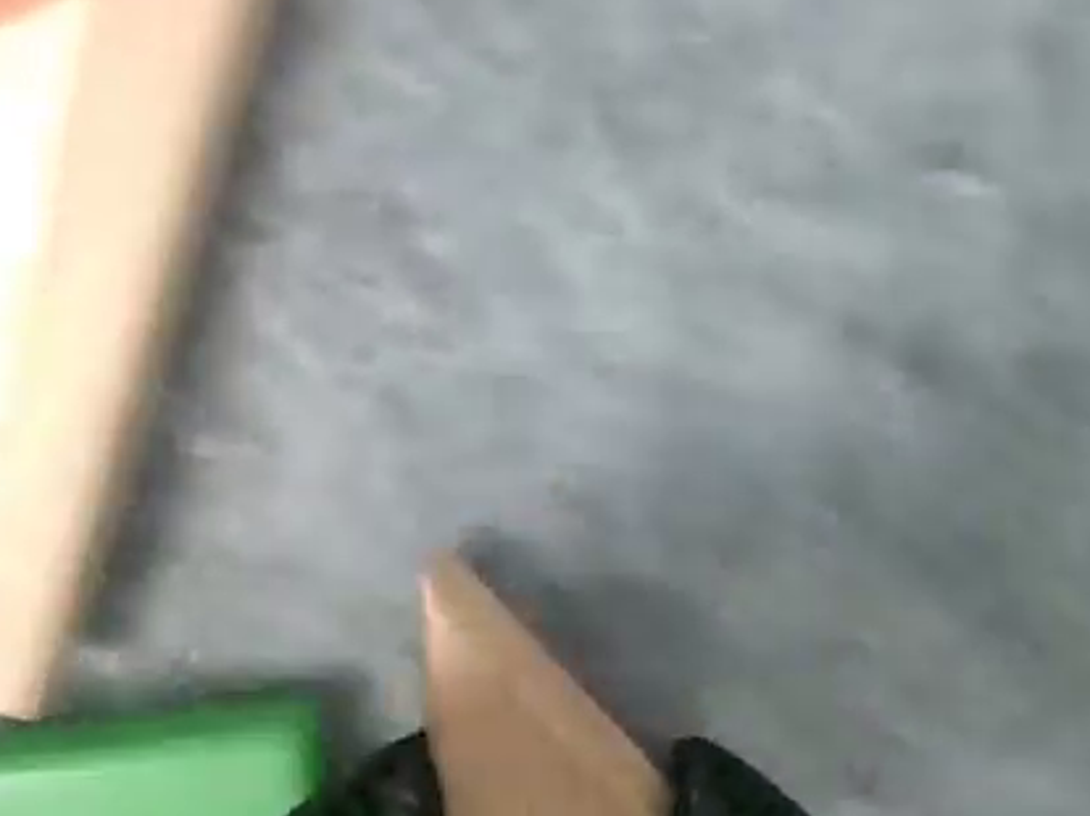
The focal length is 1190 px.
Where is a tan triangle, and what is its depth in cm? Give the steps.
Position in the image: (493, 672)
Opposite edges: (437, 766), (647, 756)
Span in pixels = sqrt((647 - 437)^2 + (766 - 756)^2) = 210 px
Physical span: about 2.1 cm
Depth = focal length * physical span / span in pixels = 1190 * 2.1 / 210 = 11.9 cm
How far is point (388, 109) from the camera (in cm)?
9.7
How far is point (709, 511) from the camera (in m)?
0.11
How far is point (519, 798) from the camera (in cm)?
11.3
